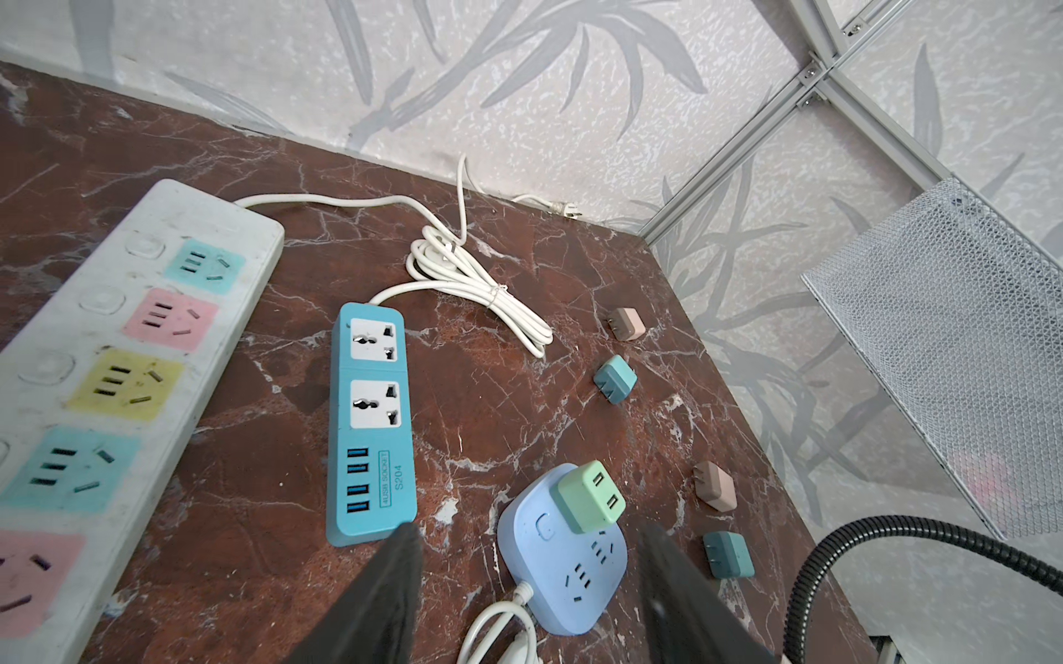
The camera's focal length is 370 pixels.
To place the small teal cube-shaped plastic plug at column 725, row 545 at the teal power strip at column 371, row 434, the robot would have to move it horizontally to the left in the image.
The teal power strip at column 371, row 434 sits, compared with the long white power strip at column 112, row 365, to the right in the photo.
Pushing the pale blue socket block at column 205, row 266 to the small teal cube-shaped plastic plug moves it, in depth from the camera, farther
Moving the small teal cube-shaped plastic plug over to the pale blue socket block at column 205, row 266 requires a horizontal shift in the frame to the left.
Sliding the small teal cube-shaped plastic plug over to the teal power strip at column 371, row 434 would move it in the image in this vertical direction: up.
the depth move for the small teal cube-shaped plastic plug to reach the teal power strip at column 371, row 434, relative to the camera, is closer
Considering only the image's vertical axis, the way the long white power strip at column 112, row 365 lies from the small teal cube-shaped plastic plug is up.
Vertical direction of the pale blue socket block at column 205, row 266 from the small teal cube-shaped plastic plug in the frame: up
